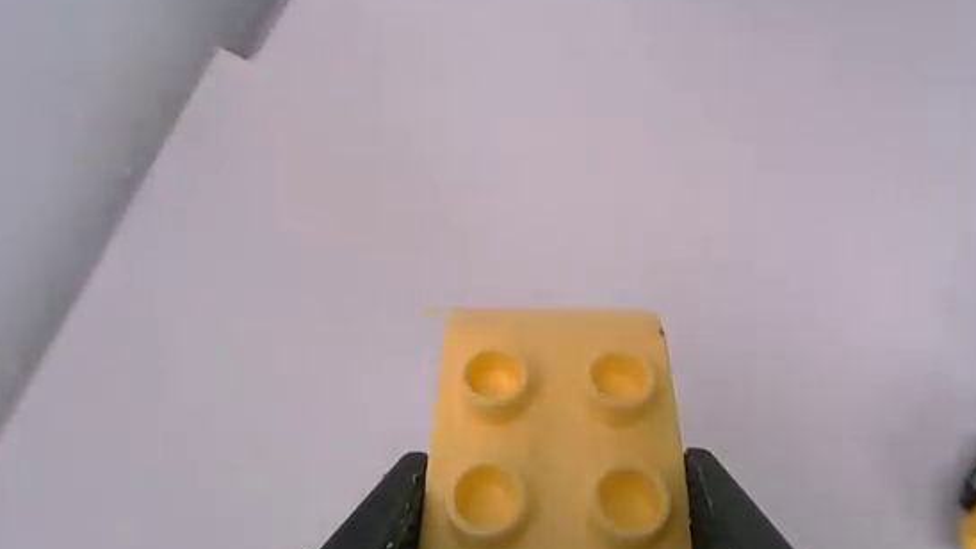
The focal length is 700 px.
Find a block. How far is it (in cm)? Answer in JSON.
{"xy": [554, 516], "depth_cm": 8.4}
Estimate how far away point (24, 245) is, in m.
0.361
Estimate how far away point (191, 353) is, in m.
0.321
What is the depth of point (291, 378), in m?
0.293
